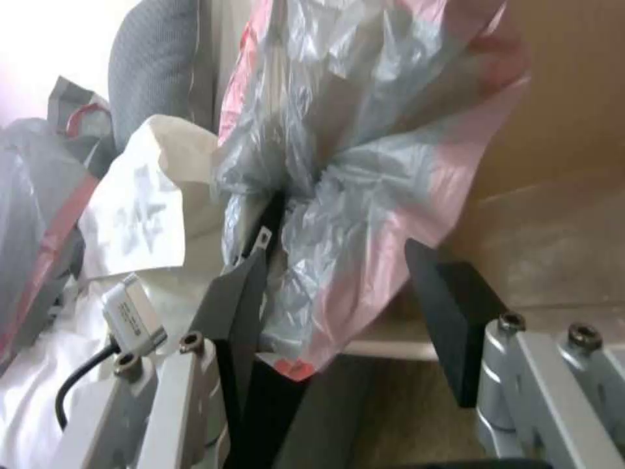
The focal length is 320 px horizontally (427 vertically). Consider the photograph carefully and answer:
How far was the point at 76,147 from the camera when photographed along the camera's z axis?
633 mm

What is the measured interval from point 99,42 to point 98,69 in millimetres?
51

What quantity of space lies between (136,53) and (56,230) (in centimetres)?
33.1

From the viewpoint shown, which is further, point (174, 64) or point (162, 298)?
point (174, 64)

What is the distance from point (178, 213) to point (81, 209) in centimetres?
20.2

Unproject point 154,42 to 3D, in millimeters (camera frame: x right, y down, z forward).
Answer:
(-303, -278, 601)

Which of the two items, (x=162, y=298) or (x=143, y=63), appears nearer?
(x=162, y=298)

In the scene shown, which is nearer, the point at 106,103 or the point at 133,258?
the point at 133,258

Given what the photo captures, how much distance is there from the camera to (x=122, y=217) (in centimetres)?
40.3

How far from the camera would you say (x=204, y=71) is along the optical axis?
646 millimetres

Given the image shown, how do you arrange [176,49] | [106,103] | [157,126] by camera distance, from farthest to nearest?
1. [106,103]
2. [176,49]
3. [157,126]

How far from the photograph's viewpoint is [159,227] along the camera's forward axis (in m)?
0.38

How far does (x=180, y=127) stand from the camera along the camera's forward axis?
0.41 m

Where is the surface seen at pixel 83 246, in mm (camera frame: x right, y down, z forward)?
(-337, 12, 460)

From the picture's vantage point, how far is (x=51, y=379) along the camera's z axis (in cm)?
39.6

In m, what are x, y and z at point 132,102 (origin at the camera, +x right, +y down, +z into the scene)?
(-0.364, -0.201, 0.633)

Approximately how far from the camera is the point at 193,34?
2.001 feet

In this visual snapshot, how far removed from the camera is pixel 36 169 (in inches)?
16.85

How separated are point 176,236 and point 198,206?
5.1 centimetres

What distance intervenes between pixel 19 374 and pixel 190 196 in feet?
1.00

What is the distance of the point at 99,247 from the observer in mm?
433

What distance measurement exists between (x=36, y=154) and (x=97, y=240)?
12.7 cm

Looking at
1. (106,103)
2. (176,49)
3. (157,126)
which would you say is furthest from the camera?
(106,103)
